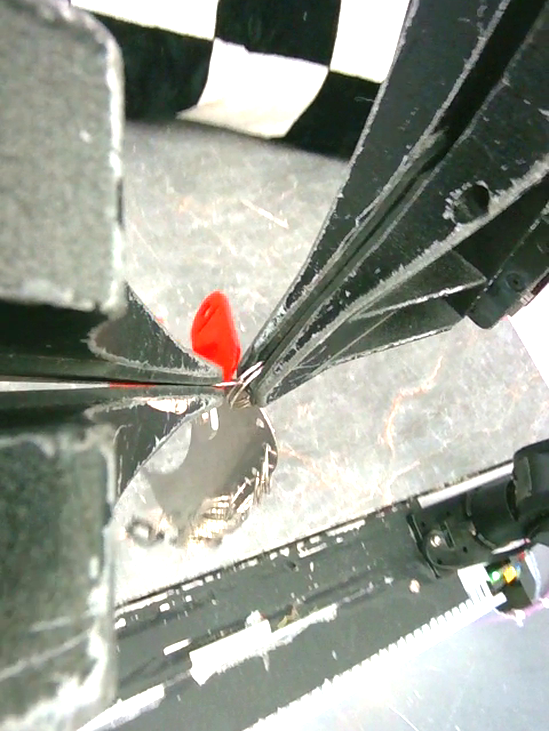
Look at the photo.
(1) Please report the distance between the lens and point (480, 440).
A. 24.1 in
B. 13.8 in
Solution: A. 24.1 in
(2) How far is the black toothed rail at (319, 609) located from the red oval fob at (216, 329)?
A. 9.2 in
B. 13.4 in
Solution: B. 13.4 in
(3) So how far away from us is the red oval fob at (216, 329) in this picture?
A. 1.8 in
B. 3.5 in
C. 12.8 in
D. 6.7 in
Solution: D. 6.7 in
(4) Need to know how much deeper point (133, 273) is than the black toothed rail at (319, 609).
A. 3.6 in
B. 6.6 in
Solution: A. 3.6 in
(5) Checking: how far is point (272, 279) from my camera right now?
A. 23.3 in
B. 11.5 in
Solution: A. 23.3 in
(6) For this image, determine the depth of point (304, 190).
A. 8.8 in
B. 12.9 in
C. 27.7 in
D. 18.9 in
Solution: C. 27.7 in
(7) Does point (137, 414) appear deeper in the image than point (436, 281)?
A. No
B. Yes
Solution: A. No
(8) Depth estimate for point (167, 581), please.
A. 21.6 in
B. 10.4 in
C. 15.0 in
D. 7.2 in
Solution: C. 15.0 in
